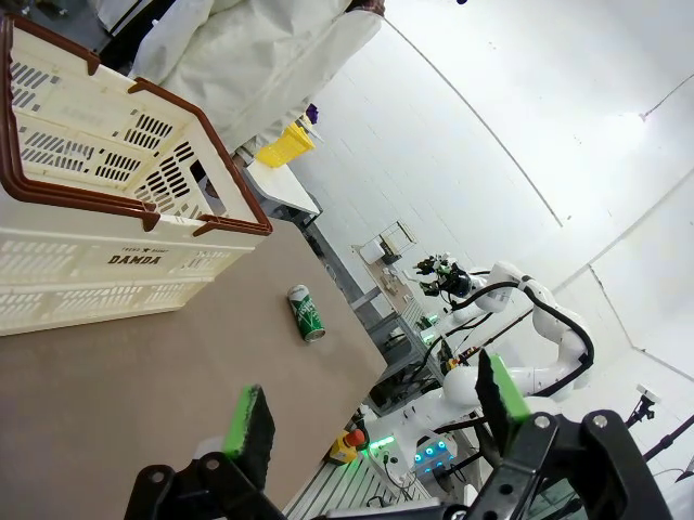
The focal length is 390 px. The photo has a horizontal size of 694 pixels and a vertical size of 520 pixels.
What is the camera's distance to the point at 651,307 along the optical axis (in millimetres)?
3749

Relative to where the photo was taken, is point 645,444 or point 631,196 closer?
point 645,444

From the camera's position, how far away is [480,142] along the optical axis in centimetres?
443.6

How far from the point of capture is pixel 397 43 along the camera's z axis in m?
4.62

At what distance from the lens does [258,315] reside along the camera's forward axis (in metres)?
0.78

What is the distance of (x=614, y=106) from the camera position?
3.71 metres

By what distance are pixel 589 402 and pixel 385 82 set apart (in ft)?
15.30

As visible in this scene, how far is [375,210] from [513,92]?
2.34 meters

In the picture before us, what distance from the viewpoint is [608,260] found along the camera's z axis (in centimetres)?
396.6

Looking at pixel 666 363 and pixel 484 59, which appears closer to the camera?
pixel 666 363

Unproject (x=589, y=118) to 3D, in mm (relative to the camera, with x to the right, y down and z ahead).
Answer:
(2832, -1943, 3873)

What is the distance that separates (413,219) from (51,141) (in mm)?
4610

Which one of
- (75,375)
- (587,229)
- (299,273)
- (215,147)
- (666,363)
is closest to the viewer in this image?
(75,375)

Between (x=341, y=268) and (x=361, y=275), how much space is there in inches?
11.23

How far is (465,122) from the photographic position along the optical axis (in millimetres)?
4465

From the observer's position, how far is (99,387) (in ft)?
1.19

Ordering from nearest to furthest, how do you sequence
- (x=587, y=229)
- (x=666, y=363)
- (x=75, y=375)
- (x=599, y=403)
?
(x=75, y=375) < (x=666, y=363) < (x=599, y=403) < (x=587, y=229)

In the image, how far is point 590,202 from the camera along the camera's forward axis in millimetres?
3992

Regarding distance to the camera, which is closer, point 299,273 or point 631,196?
point 299,273

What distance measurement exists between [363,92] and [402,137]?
0.86m

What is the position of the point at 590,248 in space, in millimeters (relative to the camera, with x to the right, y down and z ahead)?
(2773, -362, 4039)

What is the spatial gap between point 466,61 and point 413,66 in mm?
705

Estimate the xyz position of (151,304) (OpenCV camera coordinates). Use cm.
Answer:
(-27.4, 3.4, 47.9)
